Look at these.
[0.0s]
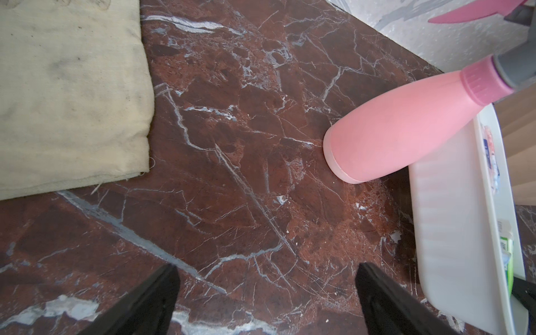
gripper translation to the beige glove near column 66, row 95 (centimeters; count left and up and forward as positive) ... 17.1, 6.6, 10.6
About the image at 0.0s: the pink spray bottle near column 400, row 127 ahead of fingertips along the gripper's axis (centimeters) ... 9.4
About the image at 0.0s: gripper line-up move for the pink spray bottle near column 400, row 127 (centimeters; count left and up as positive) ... -11.4, 4.3
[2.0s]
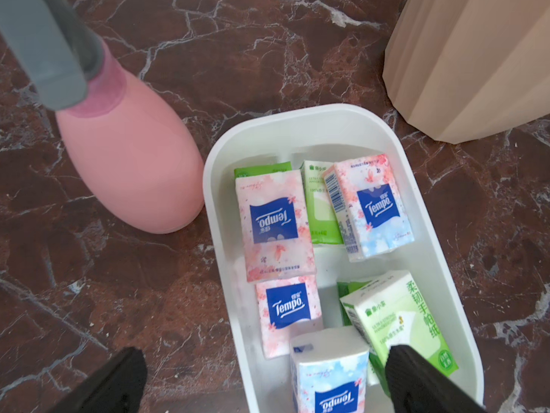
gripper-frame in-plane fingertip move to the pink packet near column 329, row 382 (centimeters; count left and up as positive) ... -4.5, -9.0
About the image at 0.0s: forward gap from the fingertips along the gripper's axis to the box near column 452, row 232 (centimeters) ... 6.2
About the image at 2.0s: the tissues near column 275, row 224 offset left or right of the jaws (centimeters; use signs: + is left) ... -0.8
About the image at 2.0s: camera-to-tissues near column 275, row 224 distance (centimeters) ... 19.0
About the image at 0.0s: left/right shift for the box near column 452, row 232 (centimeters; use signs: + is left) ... -16.6
